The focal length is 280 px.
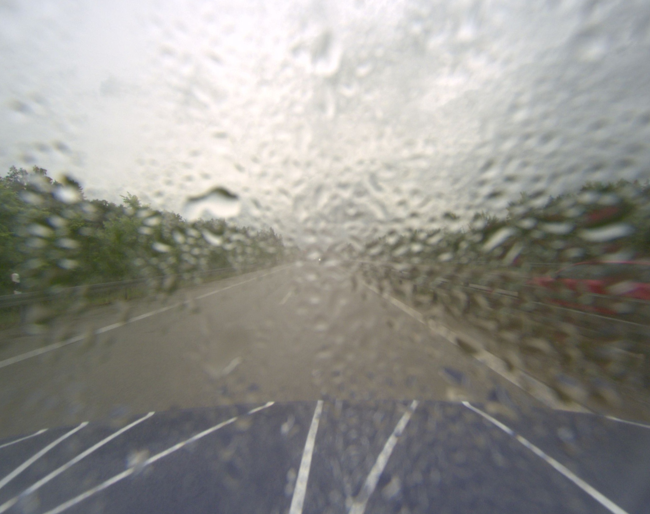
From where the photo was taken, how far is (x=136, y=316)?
8341mm

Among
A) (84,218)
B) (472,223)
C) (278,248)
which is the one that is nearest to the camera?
(84,218)

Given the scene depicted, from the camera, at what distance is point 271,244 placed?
61.9 metres

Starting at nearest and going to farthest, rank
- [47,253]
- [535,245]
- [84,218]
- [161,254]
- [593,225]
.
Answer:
[47,253], [84,218], [161,254], [593,225], [535,245]

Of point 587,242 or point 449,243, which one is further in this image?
point 449,243

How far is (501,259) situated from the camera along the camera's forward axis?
3060 centimetres

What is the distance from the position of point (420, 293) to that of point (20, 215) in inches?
628

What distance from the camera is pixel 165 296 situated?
13.4 m

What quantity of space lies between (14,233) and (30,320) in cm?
408

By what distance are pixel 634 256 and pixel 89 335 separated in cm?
2623

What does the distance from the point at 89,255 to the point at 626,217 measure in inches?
1264

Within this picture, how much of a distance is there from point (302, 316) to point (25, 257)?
11.3 m

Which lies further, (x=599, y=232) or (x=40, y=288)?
(x=599, y=232)

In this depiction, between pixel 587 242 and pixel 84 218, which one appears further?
pixel 587 242

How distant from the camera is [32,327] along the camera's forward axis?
24.4 feet

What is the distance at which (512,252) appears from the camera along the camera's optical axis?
29.3 meters

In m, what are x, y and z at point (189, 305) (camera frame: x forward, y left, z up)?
(10.03, 4.85, -1.75)

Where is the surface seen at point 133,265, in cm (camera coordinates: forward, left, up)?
(1637, 1120, -48)

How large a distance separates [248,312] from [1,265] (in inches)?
400

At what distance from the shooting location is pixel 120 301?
12083 millimetres

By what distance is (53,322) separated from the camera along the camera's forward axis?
26.5 feet

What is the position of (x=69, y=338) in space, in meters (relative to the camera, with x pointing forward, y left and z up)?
(6.21, 5.72, -1.82)

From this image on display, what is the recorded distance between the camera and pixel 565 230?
23.5 m
